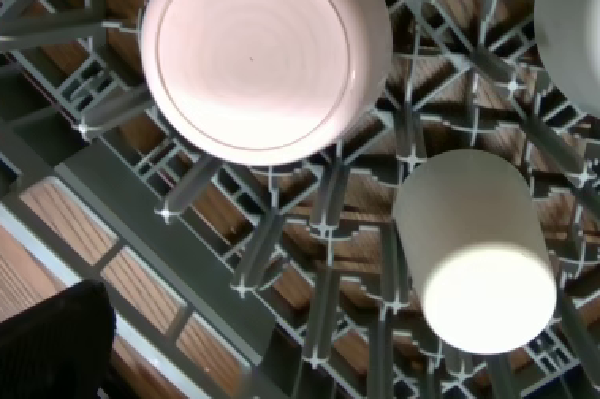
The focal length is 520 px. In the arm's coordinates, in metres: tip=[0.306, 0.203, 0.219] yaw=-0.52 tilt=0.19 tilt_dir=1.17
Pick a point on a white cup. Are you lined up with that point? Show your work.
White cup: at (470, 231)
Going straight down, the gripper lands at: (366, 118)
Gap right in the picture ≈ 0.045 m
Gap up in the picture ≈ -0.041 m
Picture right, in the arm's axes = (cos(yaw), sin(yaw)) = (cos(-0.52), sin(-0.52)) = (0.868, -0.497)
Picture up, in the arm's axes = (-sin(yaw), cos(yaw)) = (0.497, 0.868)
Move = gap right · picture right + gap up · picture up = 0.045 · (0.868, -0.497) + (-0.041) · (0.497, 0.868) = (0.019, -0.058) m
New position = tip + move = (0.306, 0.203) + (0.019, -0.058) = (0.325, 0.145) m
Length of the move = √(0.019² + (-0.058)²) = 0.061 m
Lined up (within 0.02 m)? 0.061 ≥ 0.02, so no
